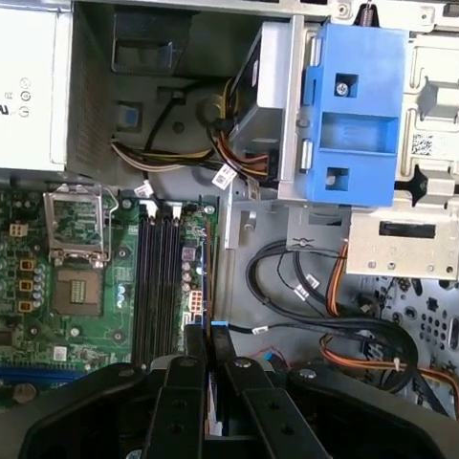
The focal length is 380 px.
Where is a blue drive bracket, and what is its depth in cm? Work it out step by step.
Location: (353, 93)
Opposite edges: (343, 204), (359, 27)
Size in pixels = √((359 − 343)² + (204 − 27)²) = 178 px
Actual size ≈ 8.2 cm
Distance from the camera = focal length × actual size ÷ size in pixels = 380 × 8.2 ÷ 178 = 17.5 cm
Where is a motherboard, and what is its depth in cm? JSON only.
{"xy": [63, 272], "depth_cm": 33.2}
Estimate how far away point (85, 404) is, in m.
0.094
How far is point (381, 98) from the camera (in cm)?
17.5
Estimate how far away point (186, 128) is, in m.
0.336
